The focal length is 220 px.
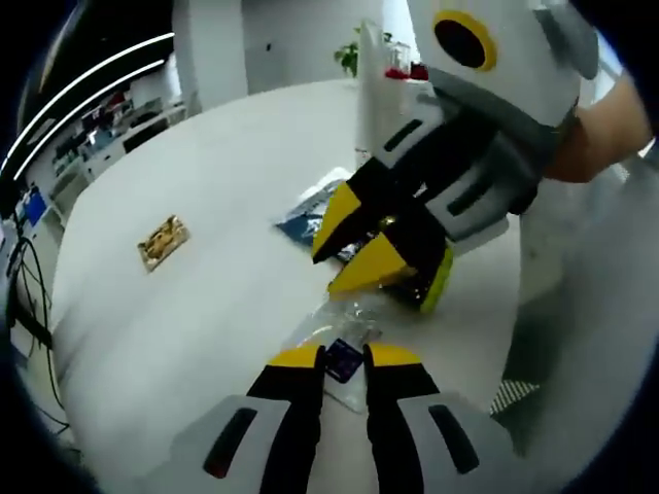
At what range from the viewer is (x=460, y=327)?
5.07 inches

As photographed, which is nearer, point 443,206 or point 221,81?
point 443,206

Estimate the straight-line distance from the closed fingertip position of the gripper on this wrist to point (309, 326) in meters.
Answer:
0.02

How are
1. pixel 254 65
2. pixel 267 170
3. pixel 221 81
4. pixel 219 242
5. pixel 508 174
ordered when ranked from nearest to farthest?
pixel 508 174 → pixel 219 242 → pixel 267 170 → pixel 221 81 → pixel 254 65

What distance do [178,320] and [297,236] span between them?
0.12 metres

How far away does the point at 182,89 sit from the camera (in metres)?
1.81

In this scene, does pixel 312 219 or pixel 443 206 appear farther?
pixel 312 219

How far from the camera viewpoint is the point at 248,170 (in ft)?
0.92

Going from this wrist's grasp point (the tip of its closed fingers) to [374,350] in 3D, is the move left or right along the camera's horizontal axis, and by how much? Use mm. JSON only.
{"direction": "right", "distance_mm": 21}

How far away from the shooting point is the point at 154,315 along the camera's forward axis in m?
0.13

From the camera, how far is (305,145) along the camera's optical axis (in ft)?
1.08

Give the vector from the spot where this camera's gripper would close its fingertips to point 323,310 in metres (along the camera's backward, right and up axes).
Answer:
(-0.019, -0.004, 0.007)

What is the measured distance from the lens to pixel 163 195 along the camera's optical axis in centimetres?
25.9

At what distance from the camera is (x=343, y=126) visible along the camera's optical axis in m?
0.40

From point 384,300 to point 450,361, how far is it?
0.07 metres

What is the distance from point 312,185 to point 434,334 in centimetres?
19.7

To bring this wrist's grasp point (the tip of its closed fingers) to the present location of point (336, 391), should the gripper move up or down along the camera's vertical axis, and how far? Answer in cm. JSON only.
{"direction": "down", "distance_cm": 3.4}

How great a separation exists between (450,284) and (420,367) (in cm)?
9.9

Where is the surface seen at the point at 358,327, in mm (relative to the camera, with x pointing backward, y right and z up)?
(-134, 16, -53)

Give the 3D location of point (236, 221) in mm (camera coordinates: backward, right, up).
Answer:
(-206, -99, 24)

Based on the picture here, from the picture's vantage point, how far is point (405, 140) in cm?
10.4

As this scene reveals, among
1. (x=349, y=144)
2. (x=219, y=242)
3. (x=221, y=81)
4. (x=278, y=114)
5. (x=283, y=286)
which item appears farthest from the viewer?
(x=221, y=81)

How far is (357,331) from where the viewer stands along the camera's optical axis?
0.433ft

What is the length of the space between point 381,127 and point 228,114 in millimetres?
662

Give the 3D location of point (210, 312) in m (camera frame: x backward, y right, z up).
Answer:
(-0.140, -0.093, -0.050)

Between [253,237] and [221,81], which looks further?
[221,81]

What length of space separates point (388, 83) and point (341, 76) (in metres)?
2.71
